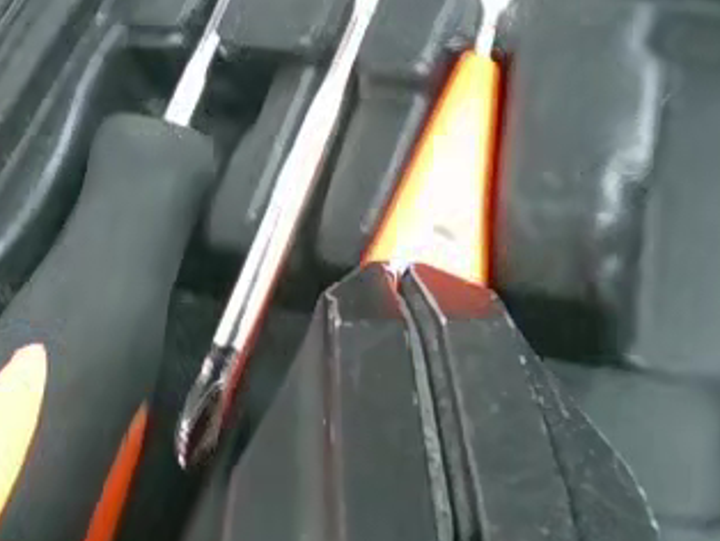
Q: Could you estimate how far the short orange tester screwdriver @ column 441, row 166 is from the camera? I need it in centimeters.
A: 11.7 centimeters
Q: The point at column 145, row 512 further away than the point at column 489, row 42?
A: no
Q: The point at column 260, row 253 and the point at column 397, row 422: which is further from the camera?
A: the point at column 260, row 253
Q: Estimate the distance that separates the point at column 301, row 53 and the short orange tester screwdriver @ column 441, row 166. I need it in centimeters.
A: 2.9 centimeters
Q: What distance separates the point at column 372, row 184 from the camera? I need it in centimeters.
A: 11.9 centimeters
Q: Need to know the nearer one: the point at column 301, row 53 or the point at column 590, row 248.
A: the point at column 590, row 248
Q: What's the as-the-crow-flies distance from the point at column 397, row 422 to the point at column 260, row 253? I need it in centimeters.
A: 3.6 centimeters
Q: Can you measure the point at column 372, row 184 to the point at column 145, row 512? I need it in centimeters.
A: 5.0 centimeters
